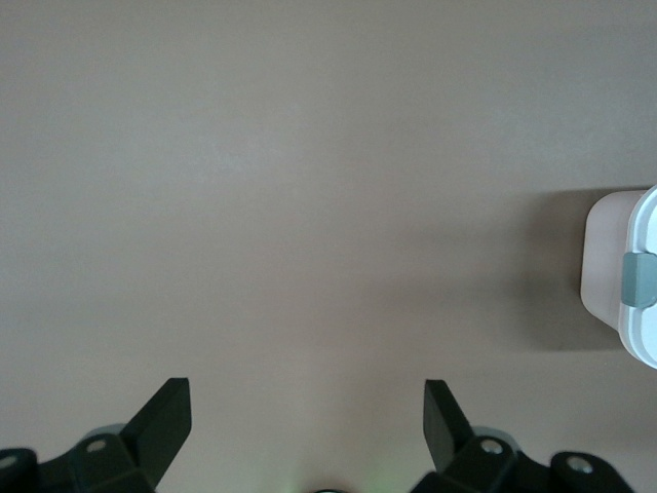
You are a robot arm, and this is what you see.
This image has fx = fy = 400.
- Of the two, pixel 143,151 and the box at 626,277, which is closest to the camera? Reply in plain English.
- Pixel 143,151 and the box at 626,277 differ in depth, and the closer of them is the box at 626,277.
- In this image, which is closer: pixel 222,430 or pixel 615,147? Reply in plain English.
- Measured from the camera, the closer of pixel 222,430 and pixel 615,147 is pixel 615,147.
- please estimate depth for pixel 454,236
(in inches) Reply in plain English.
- The camera's distance to pixel 454,236 comes out to 24.5 inches.
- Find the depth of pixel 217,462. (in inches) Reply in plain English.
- Along the camera's viewing axis, pixel 217,462 is 27.6 inches out.
